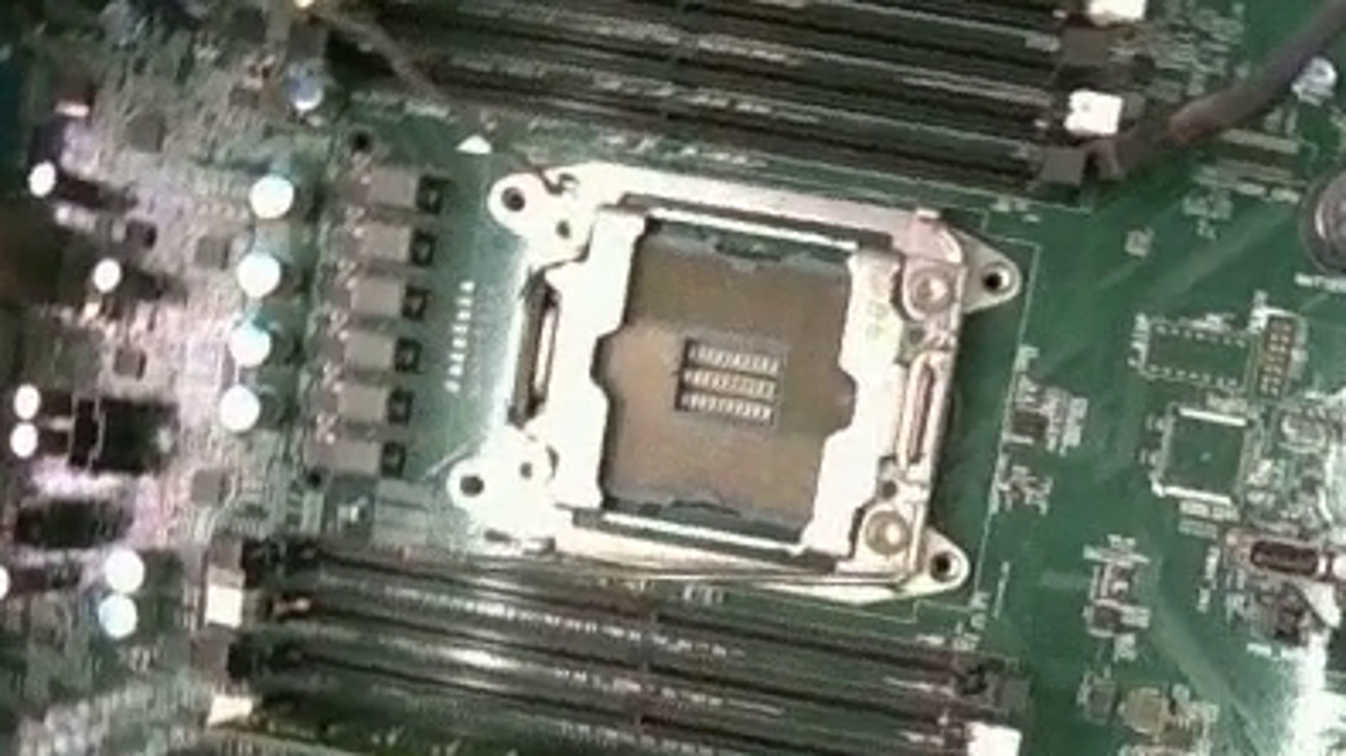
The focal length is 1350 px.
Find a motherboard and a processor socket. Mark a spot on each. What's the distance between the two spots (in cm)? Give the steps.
Motherboard: at (625, 492), depth ≈ 26.5 cm
Processor socket: at (737, 349), depth ≈ 26.2 cm
Gap across the image ≈ 3.6 cm
Depth gap = 26.5 − 26.2 = 0.3 cm
Straight-line distance = √(gap across the image² + depth gap²) = √(3.6² + 0.3²) = 3.6 cm
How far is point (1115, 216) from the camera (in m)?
0.26
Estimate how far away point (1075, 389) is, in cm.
26.2
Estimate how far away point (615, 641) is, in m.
0.27
